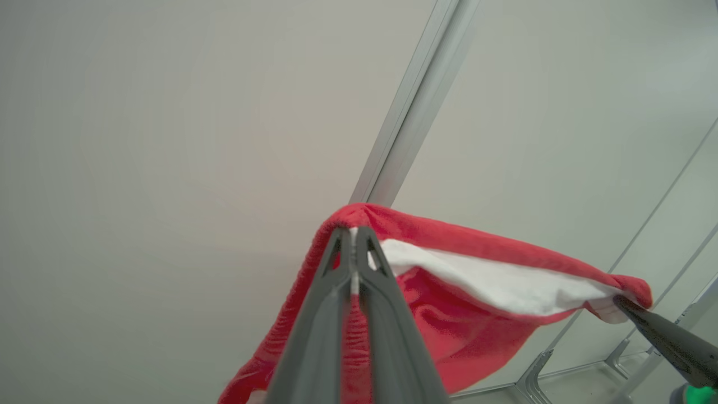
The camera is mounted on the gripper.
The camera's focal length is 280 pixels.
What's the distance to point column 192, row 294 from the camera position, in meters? 0.367
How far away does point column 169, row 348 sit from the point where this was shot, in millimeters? 390
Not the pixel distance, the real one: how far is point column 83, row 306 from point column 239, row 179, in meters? 0.244
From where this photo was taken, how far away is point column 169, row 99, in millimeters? 260
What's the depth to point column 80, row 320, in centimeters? 31.6
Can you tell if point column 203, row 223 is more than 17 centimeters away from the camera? yep
